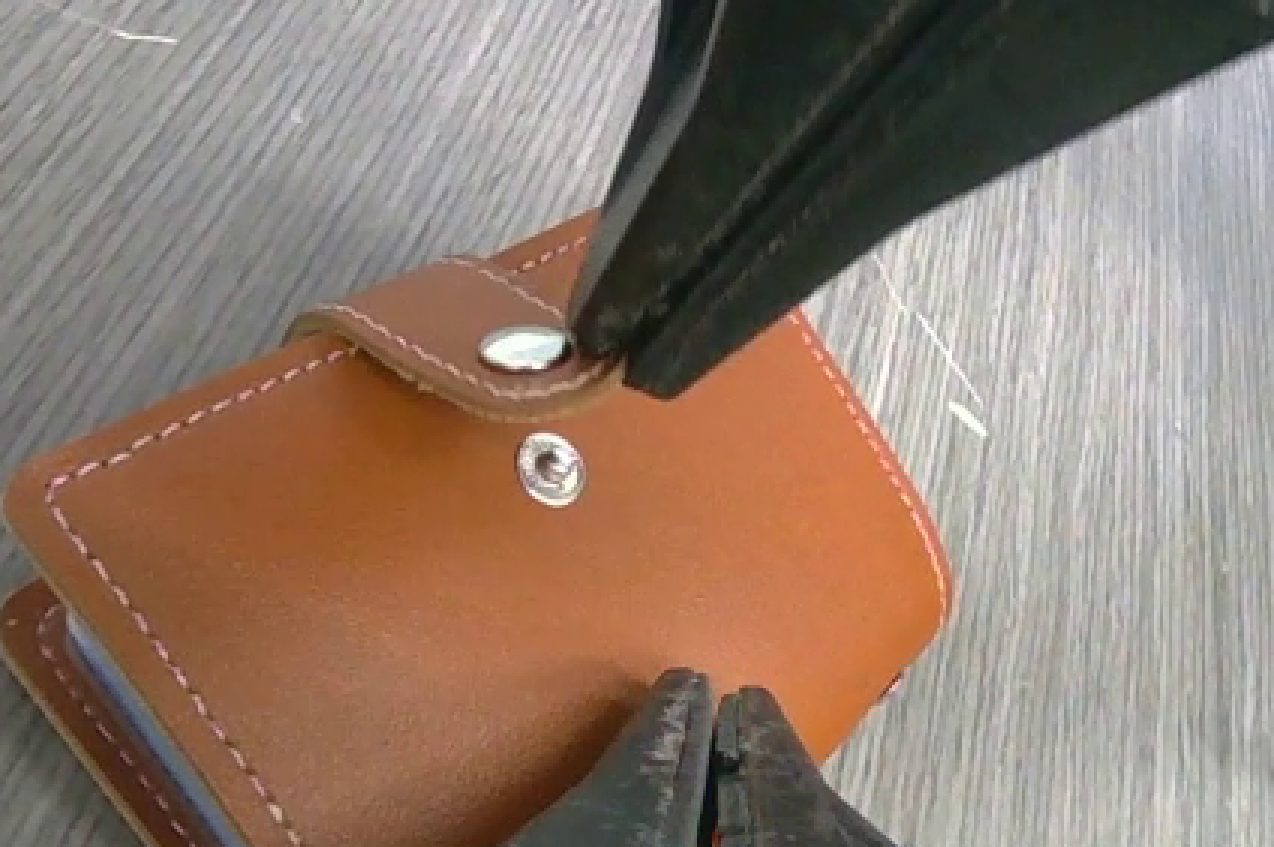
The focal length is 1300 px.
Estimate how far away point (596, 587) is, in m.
0.148
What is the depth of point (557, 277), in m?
0.161
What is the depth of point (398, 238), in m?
0.186
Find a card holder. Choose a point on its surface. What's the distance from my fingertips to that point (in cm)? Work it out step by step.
Where the fingertips would meet: at (708, 707), depth: about 14.9 cm
Card holder: at (389, 557), depth: about 13.4 cm
Forward = object depth - fingertip depth = 13.4 - 14.9 = -1.5 cm
Right of the fingertips: about -3.3 cm
Down from the fingertips: about -1.7 cm
Straight-line distance = sqrt(forward^2 + right^2 + down^2) = sqrt((-1.5)^2 + (-3.3)^2 + (-1.7)^2) = 4.0 cm
